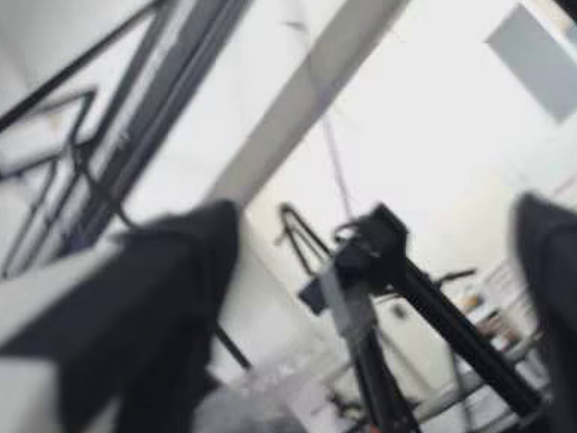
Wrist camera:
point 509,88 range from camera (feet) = 11
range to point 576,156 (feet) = 11
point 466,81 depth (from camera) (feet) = 11
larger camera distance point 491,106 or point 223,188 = point 223,188
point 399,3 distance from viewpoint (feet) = 11
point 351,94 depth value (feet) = 12
